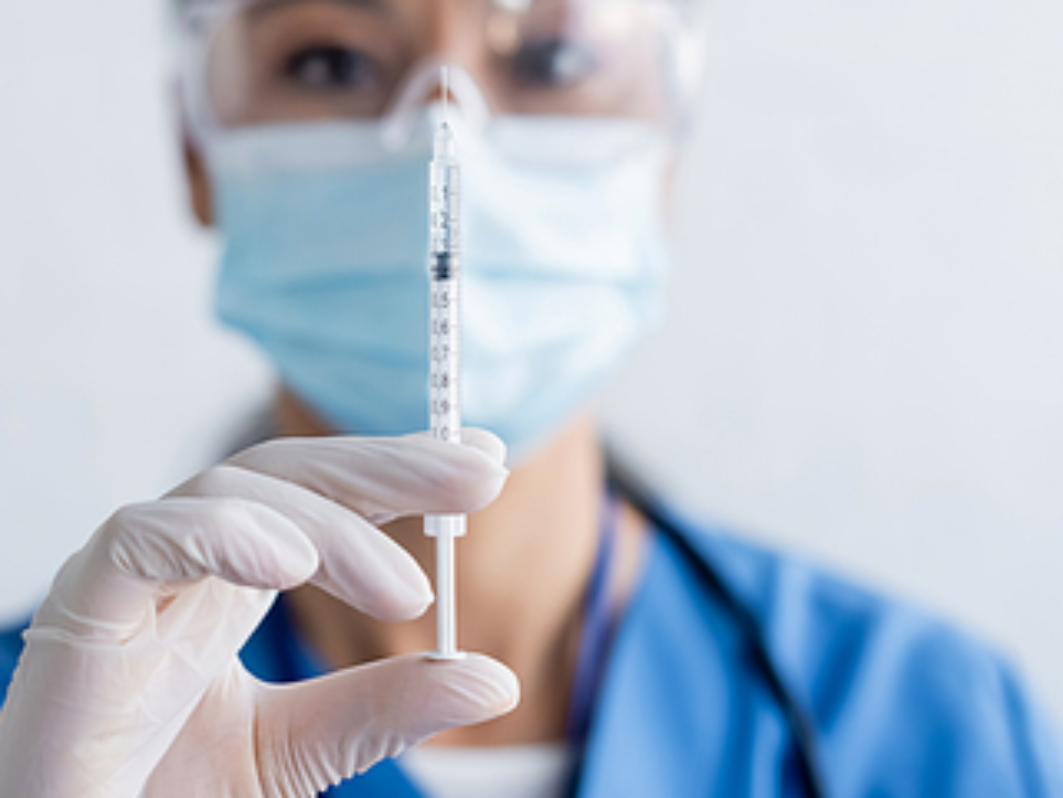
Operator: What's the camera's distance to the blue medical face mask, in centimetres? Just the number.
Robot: 47.8
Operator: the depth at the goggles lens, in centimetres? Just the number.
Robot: 50.0
